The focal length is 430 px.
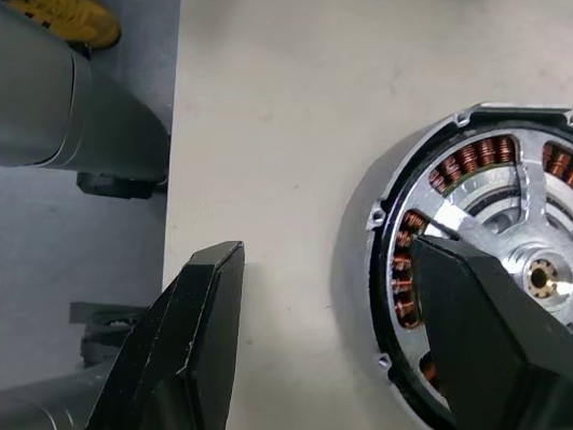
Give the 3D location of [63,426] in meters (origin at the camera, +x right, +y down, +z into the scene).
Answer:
(-0.158, 0.150, 0.296)

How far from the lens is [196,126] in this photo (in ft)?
0.41

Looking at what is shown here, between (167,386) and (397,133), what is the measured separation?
0.334 ft

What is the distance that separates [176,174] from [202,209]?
0.01 meters

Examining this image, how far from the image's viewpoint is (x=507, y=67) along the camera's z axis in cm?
14.0

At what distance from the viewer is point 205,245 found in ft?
0.39

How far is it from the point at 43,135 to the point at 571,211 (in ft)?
0.95

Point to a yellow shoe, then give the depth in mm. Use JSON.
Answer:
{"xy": [56, 12], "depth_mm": 692}

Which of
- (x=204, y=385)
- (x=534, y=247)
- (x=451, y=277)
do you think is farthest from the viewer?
(x=534, y=247)

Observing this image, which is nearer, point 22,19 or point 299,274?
point 299,274

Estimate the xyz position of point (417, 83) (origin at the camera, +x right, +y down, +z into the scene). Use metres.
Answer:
(0.042, -0.042, 0.135)

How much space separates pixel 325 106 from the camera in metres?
0.13

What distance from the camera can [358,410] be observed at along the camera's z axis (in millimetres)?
120

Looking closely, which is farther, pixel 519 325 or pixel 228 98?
pixel 228 98

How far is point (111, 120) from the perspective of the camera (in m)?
0.33

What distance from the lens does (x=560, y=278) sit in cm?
10.7

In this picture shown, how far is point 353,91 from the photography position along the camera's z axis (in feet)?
0.43
